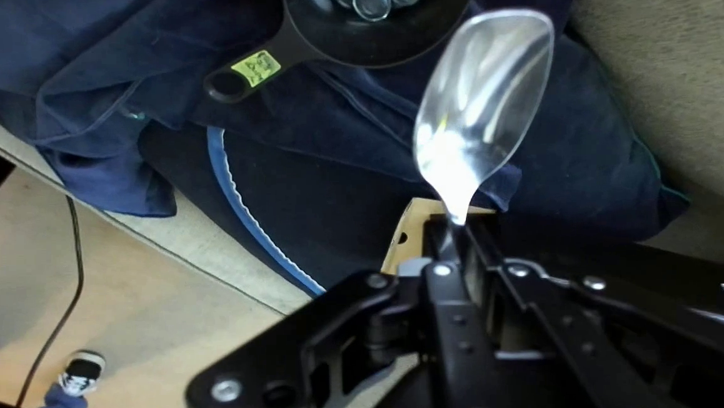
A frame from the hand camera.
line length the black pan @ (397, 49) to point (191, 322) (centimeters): 155.2
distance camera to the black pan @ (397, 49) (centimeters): 24.4
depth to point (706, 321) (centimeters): 10.4
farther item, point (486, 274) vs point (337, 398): point (486, 274)
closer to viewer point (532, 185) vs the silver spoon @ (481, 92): silver spoon @ (481, 92)
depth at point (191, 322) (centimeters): 158.7
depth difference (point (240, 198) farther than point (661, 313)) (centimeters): 28.8
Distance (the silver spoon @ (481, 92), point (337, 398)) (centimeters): 10.1
